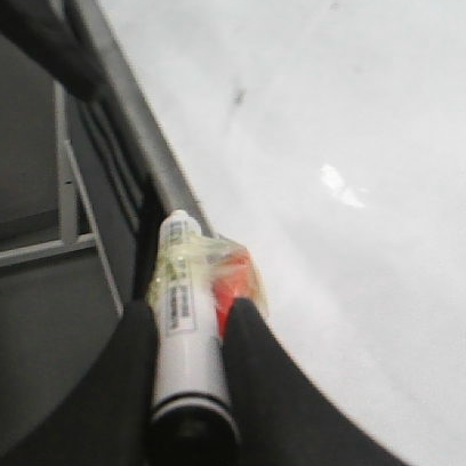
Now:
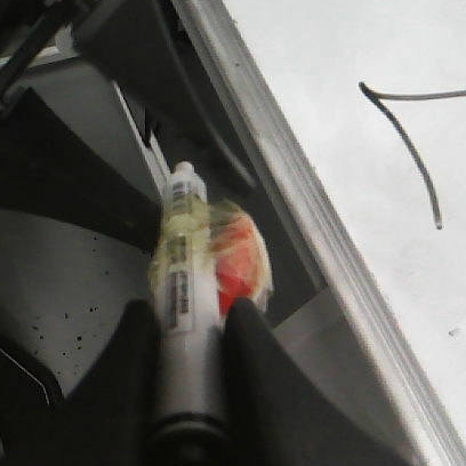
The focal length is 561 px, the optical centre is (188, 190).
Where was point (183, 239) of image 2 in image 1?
moved
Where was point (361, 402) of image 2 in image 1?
out of view
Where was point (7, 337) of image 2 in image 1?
out of view
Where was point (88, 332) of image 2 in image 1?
out of view
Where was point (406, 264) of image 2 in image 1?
hidden
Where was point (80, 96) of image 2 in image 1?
[77, 288]
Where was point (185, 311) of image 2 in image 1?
moved
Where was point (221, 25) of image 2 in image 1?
[185, 203]
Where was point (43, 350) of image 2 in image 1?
out of view
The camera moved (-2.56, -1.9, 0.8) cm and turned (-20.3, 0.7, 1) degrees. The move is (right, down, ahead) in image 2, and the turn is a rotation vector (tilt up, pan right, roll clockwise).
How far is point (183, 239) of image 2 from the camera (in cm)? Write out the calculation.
Match in image 1: it moved, so can't triangulate
Estimated depth: about 17.3 cm
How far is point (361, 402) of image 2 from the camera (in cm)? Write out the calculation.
Match in image 1: out of view, so can't triangulate
Estimated depth: about 25.9 cm
